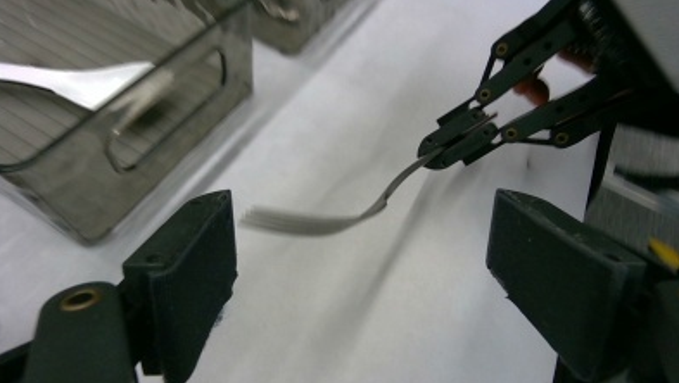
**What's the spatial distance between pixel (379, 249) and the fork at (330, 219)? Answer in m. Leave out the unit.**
0.034

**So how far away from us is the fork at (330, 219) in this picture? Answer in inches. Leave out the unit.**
9.0

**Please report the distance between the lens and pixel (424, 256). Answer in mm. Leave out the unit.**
225

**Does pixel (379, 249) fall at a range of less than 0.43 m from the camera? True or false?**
true

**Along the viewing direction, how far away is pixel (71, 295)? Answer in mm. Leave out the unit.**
62

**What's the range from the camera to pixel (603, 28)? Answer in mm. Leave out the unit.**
156

